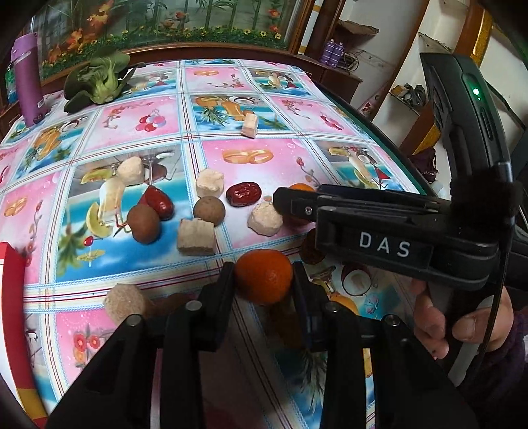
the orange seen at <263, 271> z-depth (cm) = 10
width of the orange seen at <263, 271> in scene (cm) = 3
